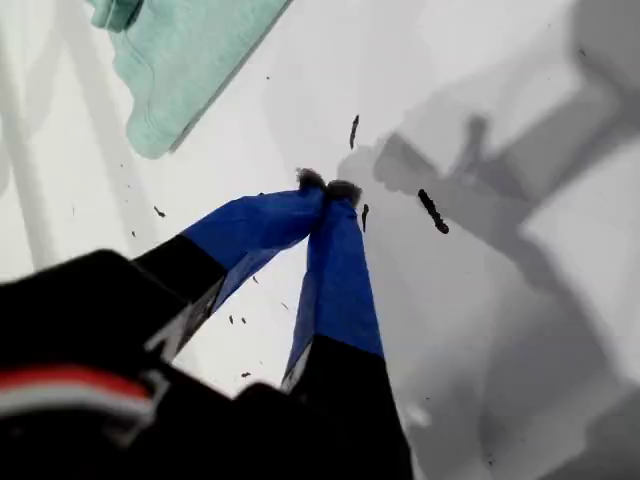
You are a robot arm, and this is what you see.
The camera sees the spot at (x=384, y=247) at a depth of 0.162 m.
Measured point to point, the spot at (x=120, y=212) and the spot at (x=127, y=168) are 0.029 m apart.
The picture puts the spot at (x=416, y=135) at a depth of 0.146 m.
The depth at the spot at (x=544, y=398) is 0.139 m.
